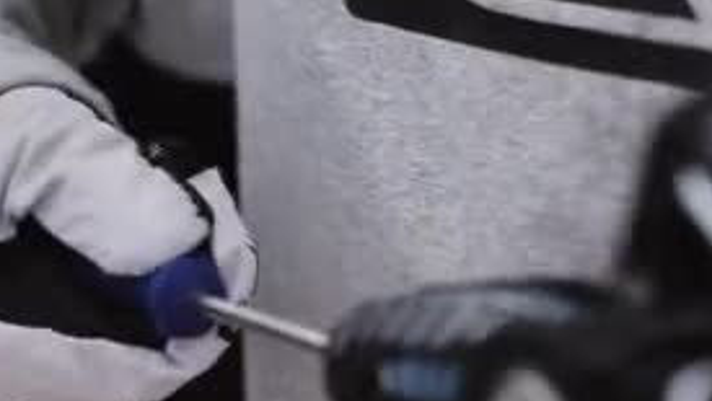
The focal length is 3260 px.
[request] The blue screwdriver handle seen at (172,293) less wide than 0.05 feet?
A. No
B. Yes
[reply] A
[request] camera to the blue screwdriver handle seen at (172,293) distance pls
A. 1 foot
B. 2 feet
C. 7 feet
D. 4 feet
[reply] D
